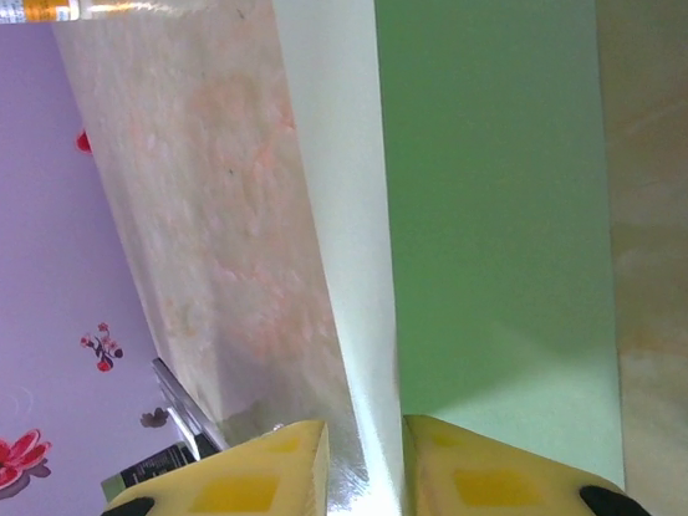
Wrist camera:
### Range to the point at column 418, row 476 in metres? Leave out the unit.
0.073

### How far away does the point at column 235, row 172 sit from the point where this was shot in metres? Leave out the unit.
0.221

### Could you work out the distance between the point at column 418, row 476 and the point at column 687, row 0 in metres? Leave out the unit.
0.078

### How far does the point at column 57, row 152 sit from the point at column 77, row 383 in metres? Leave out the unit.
0.311

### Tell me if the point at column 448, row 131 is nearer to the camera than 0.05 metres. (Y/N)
N.

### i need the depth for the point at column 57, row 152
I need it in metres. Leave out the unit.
0.619

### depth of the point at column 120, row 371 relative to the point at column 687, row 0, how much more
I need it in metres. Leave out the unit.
0.632

